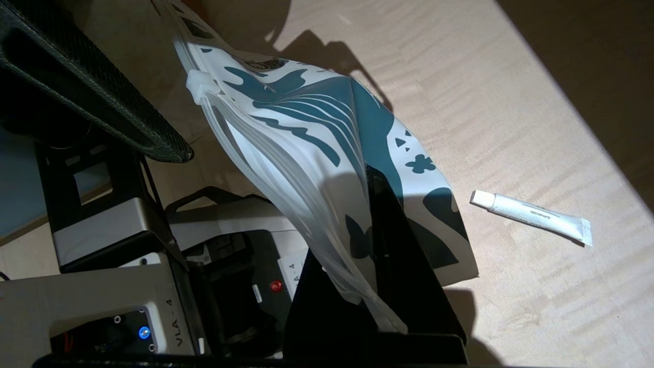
Of the surface at (164, 172) and the surface at (534, 257), the more remote from the camera is the surface at (164, 172).
In this image, the depth of the surface at (459, 15) is roughly 0.26 m.
Seen from the camera, the surface at (623, 289) lies at a depth of 0.20 m.
The range from the camera to the surface at (601, 102) is 0.23 m.
